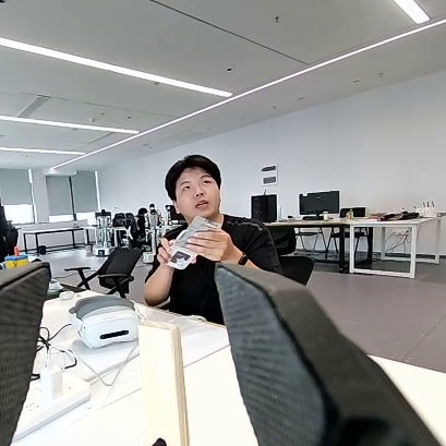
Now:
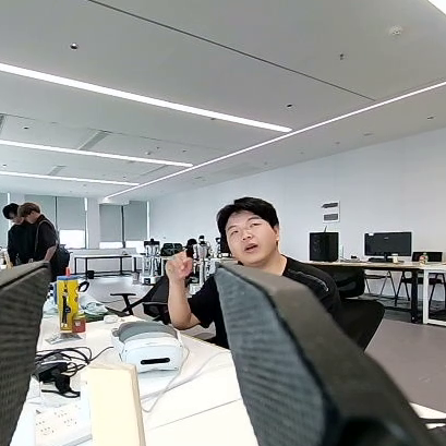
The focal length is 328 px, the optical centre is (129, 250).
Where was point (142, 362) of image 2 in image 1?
[101, 337]
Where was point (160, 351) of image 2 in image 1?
[119, 324]
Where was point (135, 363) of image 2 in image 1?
[94, 339]
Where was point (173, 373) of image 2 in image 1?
[132, 344]
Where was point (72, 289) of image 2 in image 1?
hidden
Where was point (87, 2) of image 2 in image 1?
out of view
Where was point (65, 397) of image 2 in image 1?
hidden
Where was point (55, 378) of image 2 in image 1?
hidden
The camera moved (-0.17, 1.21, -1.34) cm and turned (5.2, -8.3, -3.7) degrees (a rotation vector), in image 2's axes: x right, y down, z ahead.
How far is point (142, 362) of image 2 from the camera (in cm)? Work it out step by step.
Match in image 1: (101, 337)
Lens distortion: small
Without the rotation = (101, 337) rotated by (-5.2, 8.3, 3.7) degrees = (142, 369)
Shift in y = 369 − 362 = 7 px, too small to triangulate
Estimated depth ≈ 79.8 cm
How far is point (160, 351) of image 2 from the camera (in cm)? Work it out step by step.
Match in image 1: (119, 324)
Lens distortion: small
Without the rotation = (119, 324) rotated by (-5.2, 8.3, 3.7) degrees = (161, 357)
Shift in y = 357 − 351 = 6 px, too small to triangulate
Estimated depth ≈ 80.2 cm
